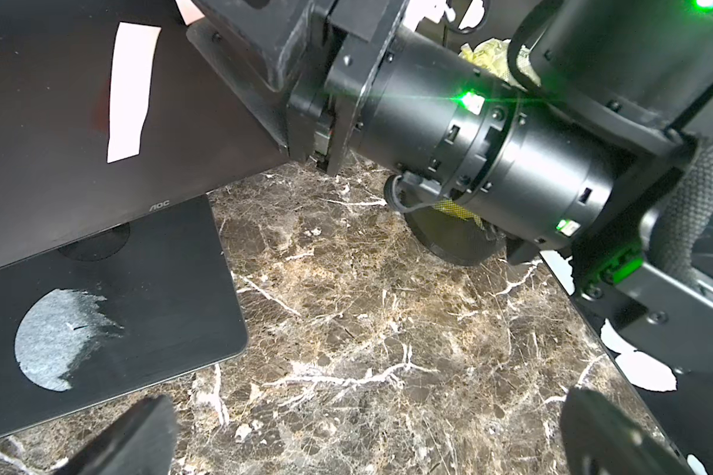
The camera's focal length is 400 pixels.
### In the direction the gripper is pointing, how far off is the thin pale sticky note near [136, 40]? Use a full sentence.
Depth-wise, along the approach, the thin pale sticky note near [136, 40] lies in front of the fingers by 14.5cm.

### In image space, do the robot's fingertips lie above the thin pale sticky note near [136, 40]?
No.

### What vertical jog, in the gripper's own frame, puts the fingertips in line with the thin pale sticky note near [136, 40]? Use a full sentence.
In the end effector frame, the vertical misalignment between the approach axis and the thin pale sticky note near [136, 40] is 6.1cm up.

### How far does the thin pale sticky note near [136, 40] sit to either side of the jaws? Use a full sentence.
Taken left-right from the claw, the thin pale sticky note near [136, 40] is located 11.2cm left.

